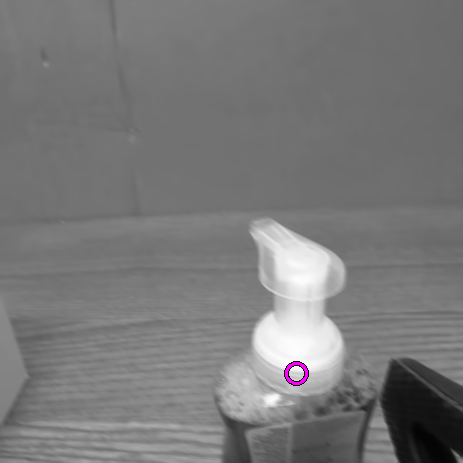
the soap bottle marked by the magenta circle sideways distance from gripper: 0.052 m right
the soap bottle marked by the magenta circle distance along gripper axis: 0.071 m
